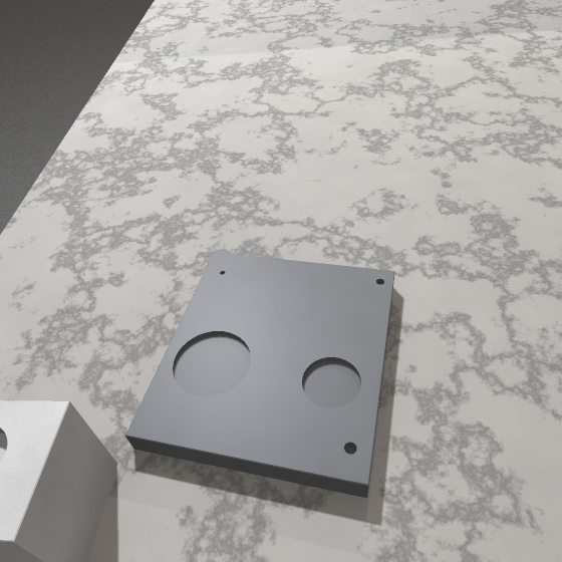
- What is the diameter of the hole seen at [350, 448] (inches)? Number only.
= 0.3
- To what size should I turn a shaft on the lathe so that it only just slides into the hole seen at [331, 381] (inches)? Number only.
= 1.5
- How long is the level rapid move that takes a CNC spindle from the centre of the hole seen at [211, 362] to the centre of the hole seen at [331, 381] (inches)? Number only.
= 3.2
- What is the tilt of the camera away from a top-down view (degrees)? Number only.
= 44
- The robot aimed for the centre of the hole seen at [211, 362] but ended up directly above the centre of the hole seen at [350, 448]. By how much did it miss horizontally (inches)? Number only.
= 4.2
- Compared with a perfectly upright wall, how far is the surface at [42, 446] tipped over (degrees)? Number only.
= 90
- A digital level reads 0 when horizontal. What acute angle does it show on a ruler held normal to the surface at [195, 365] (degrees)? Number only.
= 90
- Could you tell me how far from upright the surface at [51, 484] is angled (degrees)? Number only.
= 0
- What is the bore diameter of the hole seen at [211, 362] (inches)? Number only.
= 2.1
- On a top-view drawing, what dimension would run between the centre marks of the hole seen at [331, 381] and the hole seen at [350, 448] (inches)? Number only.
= 1.8
